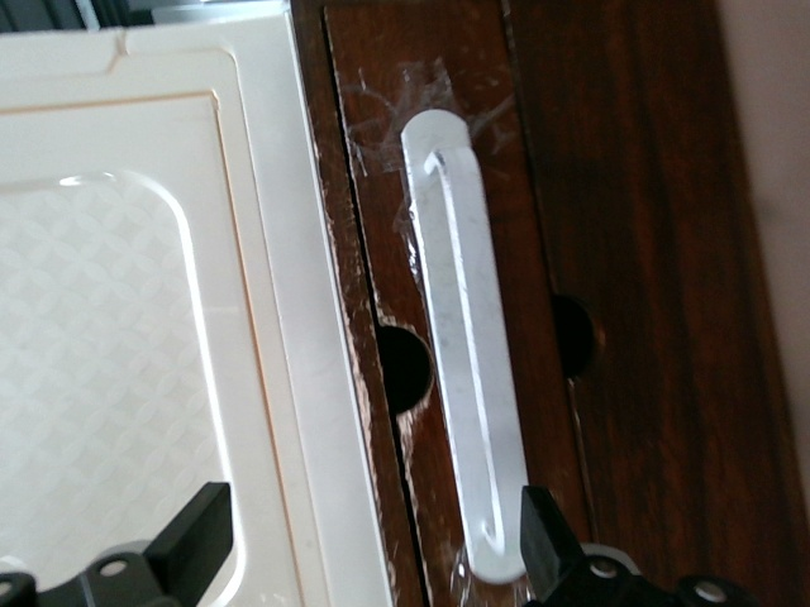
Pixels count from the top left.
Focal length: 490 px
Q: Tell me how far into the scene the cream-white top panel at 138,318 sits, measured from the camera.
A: 0.22 m
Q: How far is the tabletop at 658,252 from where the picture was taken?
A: 0.23 m
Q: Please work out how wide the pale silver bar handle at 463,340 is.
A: 0.03 m
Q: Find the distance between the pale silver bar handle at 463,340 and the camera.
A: 0.21 m
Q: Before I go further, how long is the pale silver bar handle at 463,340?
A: 0.21 m
